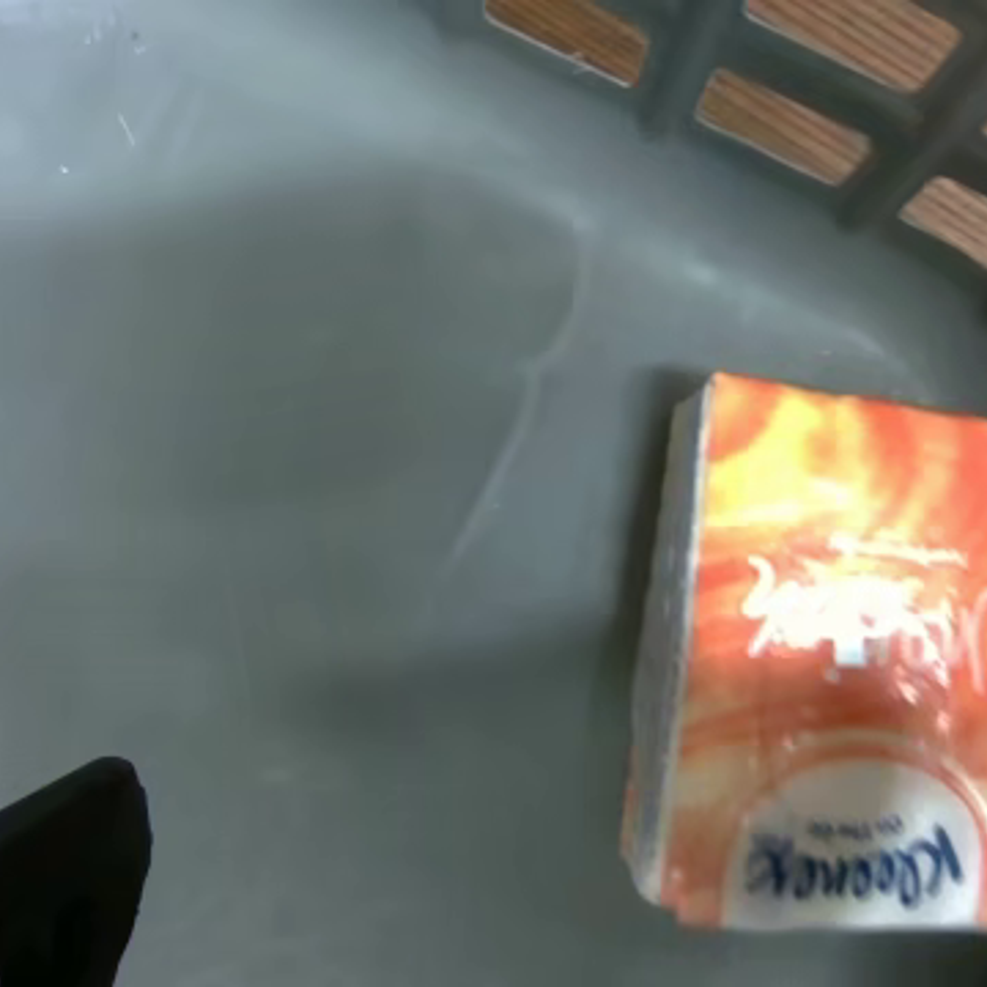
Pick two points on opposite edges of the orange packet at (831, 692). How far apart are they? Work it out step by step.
Actual size ~ 7.3 cm
Edge pixels: (817, 924), (849, 398)
Apparent size = sqrt((849 - 817)**2 + (924 - 398)**2) = 527 px
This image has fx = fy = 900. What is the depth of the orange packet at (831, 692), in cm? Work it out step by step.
Distance from the camera = focal length * actual size / apparent size = 900 * 7.3 / 527 = 12.5 cm
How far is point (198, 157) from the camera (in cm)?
14.8
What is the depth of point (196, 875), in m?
0.139
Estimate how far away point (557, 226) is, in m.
0.153
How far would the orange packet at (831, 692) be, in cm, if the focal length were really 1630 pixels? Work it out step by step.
Distance from the camera = focal length * actual size / apparent size = 1630 * 7.3 / 527 = 22.6 cm
